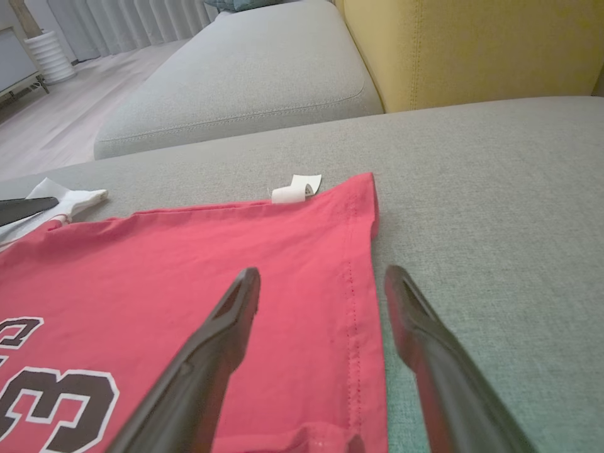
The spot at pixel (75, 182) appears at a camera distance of 15 inches.
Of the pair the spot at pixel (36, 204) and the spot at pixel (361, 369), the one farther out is the spot at pixel (36, 204).
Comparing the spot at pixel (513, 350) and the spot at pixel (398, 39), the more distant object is the spot at pixel (398, 39).
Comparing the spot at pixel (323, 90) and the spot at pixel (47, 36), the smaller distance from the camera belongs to the spot at pixel (323, 90).
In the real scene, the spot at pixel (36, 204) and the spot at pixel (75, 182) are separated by 3 inches, point to point.
